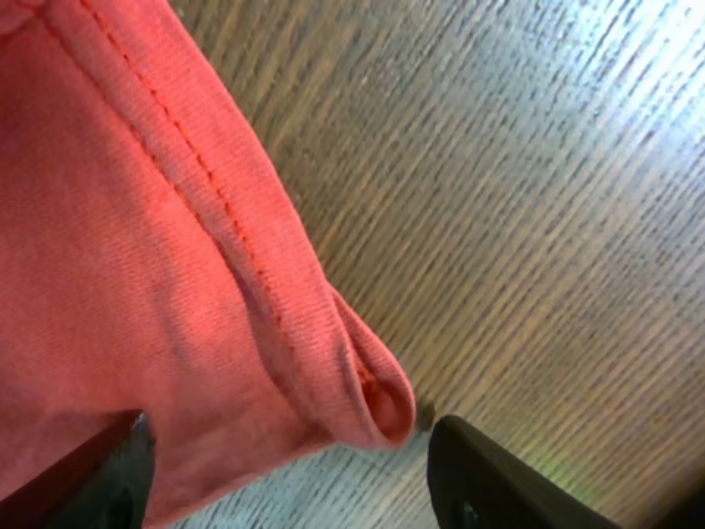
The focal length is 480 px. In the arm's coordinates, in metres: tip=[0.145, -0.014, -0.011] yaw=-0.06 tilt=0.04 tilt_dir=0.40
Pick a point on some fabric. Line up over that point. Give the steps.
Fabric: at (74, 276)
Going straight down, the gripper lands at: (288, 432)
Gap right in the picture ≈ -0.037 m
Gap up in the picture ≈ 0.035 m
Picture right, in the arm's axes = (cos(yaw), sin(yaw)) = (cos(-0.06), sin(-0.06)) = (0.998, -0.060)
Picture up, in the arm's axes = (-sin(yaw), cos(yaw)) = (0.060, 0.998)
Move = gap right × picture right + gap up × picture up = -0.037 × (0.998, -0.060) + 0.035 × (0.060, 0.998) = (-0.035, 0.037) m
New position = tip + move = (0.145, -0.014) + (-0.035, 0.037) = (0.110, 0.023) m
Length of the move = √((-0.035)² + 0.037²) = 0.051 m
Lined up to begin with (within 0.02 m)? 0.051 ≥ 0.02, so no
